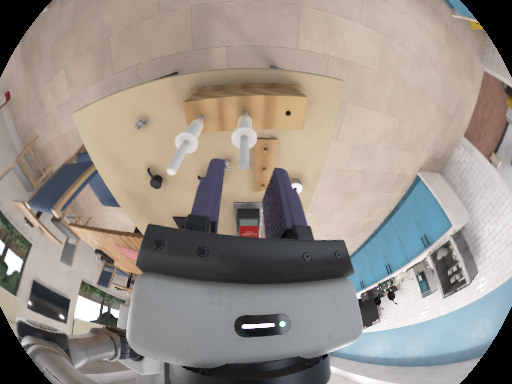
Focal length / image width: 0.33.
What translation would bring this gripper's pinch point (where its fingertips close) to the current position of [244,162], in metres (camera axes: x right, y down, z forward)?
(-0.002, -0.018, 0.014)

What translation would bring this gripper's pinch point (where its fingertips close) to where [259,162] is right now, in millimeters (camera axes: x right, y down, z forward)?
(16, -62, 265)

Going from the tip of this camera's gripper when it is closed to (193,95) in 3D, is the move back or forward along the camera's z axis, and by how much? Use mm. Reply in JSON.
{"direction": "forward", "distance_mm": 128}

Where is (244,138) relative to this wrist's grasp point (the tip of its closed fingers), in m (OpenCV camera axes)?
(-0.004, -0.050, 0.045)

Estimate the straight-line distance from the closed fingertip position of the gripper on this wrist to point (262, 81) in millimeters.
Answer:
243

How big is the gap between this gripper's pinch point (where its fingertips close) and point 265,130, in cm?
25.0

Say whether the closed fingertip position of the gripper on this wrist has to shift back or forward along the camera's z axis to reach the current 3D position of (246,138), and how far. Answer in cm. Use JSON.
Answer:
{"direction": "forward", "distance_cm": 4.7}

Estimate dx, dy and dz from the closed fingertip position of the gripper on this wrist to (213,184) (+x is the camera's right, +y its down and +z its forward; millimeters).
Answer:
(-16, 3, -37)

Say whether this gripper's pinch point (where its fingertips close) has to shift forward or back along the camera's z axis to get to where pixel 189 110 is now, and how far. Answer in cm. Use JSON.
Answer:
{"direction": "forward", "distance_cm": 10.7}

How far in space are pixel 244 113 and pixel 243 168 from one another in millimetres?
135

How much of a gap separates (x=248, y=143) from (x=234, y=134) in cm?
2.2

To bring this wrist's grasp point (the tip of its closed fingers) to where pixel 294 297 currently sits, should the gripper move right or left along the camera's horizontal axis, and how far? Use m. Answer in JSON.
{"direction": "right", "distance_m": 0.022}

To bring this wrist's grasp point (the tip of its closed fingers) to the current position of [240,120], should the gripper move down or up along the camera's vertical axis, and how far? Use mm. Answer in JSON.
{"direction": "up", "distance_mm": 86}

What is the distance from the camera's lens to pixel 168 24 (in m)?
0.531

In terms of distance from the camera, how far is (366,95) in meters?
0.892

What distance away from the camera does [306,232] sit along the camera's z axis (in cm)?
8.3

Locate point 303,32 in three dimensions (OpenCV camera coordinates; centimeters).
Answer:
(27.3, -91.6, 63.4)

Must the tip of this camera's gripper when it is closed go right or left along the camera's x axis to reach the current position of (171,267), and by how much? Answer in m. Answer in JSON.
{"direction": "left", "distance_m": 0.022}

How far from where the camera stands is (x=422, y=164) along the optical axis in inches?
52.36
